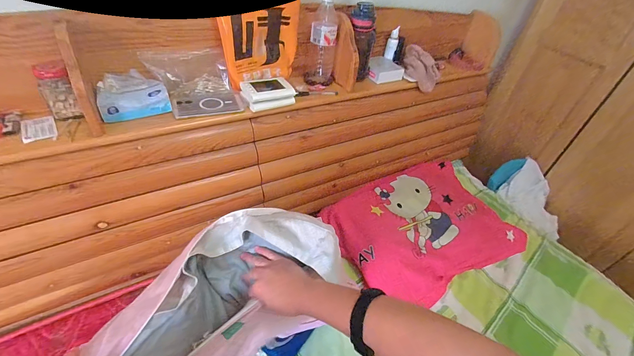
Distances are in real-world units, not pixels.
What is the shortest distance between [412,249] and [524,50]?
0.93 meters

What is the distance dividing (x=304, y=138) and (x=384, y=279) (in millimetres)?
441

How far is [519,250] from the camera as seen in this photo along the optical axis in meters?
1.01

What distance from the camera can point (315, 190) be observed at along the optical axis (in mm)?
938

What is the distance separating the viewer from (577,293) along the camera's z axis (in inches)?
38.35

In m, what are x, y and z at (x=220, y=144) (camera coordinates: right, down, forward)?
(-0.231, -0.080, 0.715)

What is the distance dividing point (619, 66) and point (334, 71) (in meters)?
0.86

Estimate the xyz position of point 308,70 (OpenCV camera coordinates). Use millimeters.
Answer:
(-25, -314, 869)

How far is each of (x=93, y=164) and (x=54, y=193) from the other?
8.5cm

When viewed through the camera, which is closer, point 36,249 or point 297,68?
point 36,249

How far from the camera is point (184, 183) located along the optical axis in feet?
2.34

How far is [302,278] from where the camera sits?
484 mm

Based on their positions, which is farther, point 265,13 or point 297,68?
point 297,68

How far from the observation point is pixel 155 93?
0.65 metres

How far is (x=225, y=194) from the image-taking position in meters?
0.77

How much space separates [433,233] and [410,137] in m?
0.33

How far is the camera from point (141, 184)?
66.7cm

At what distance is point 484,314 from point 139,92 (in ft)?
3.75

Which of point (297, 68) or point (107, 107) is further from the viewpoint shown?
point (297, 68)

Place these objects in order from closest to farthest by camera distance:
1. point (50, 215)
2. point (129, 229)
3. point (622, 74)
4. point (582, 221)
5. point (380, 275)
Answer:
point (50, 215), point (129, 229), point (380, 275), point (622, 74), point (582, 221)

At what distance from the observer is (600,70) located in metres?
0.93

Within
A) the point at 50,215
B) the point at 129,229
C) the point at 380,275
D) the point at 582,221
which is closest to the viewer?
the point at 50,215

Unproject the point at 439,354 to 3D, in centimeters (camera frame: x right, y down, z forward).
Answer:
(12.4, 17.9, 30.3)
